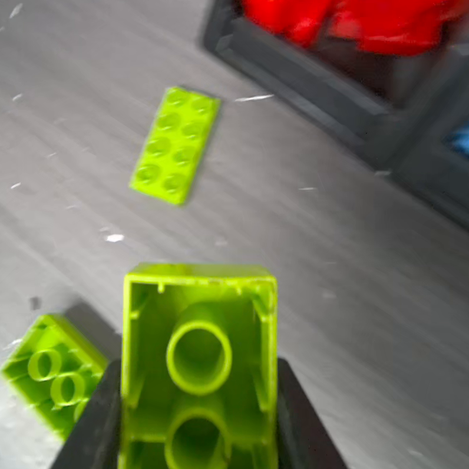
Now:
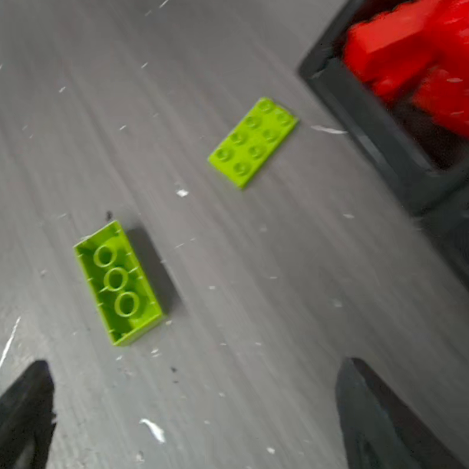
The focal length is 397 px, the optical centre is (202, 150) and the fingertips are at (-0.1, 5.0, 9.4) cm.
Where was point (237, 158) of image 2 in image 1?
[164, 173]
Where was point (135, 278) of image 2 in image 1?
[90, 377]
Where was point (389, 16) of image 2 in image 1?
out of view
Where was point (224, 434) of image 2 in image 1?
out of view
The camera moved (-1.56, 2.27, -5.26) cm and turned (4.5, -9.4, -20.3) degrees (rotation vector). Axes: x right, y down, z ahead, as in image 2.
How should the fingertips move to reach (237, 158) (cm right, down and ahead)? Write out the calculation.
In image 1: (164, 173)
Lens distortion: small
With the camera's turn undone = (164, 173) rotated by (-4.5, 9.4, 20.3) degrees = (217, 201)
Disparity in y = 201 - 158 = 43 px
Pixels from centre = 201 - 150 = 51 px
Depth = (focal length · move down - pixels from centre · move ahead) / disparity = (397 · 2.27 - 51 · (-5.26)) / 43 = (901.19 - (-268.26)) / 43 = 1169.45 / 43 = 27.2 cm
Right of the camera = (x - centre x) · depth / focal length = (237 - 202) · 27.2 / 397 = 2.4 cm
Down from the camera = (y - centre y) · depth / focal length = (158 - 150) · 27.2 / 397 = 0.5 cm
Offset = (right, down, depth) - fingertips = (2.4, 0.5, 27.2) - (-0.1, 5.0, 9.4) = (2.5, -4.5, 17.8) cm
Between the fingers? no
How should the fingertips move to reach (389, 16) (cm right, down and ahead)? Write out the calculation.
In image 1: out of view, so can't triangulate
Depth by eye ≈ 24.5 cm
Right of the camera ≈ 11.6 cm
Down from the camera ≈ -7.8 cm
Offset = (right, down, depth) - fingertips = (11.6, -7.8, 24.5) - (-0.1, 5.0, 9.4) = (11.7, -12.8, 15.1) cm
Between the fingers? no
